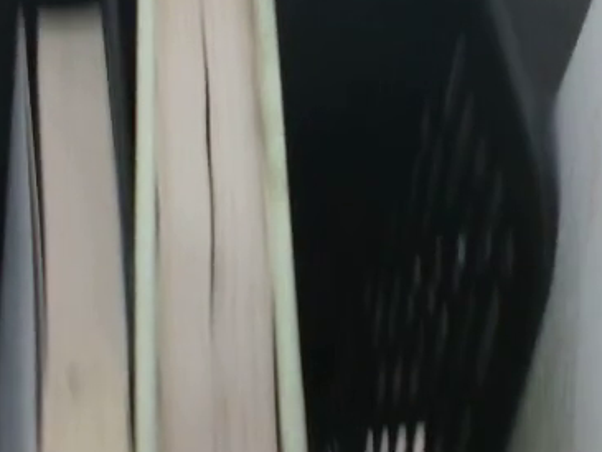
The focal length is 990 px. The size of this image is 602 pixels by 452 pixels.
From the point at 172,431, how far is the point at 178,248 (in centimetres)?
3.1

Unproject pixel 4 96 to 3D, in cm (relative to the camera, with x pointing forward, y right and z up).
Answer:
(23.1, -6.8, 2.9)

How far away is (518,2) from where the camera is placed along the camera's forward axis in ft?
0.729

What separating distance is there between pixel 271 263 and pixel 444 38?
0.321 ft

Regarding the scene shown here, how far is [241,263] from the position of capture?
0.535 feet

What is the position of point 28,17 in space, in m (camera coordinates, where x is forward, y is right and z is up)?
(0.211, -0.056, 0.043)

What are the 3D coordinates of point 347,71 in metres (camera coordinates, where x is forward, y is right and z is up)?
(0.246, 0.011, 0.038)

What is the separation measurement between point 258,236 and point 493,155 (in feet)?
0.269

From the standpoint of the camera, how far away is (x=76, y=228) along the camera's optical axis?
7.30 inches

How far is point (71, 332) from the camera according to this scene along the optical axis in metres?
0.174

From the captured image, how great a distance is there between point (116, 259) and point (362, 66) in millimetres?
90

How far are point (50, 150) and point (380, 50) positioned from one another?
3.38 inches

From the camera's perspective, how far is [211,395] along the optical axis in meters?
0.151

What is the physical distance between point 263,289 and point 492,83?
0.092 meters

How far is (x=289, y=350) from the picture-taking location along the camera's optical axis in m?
0.156

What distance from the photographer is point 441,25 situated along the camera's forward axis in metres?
0.234

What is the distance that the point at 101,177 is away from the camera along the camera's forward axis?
19.2cm

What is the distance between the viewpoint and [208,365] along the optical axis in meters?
0.153
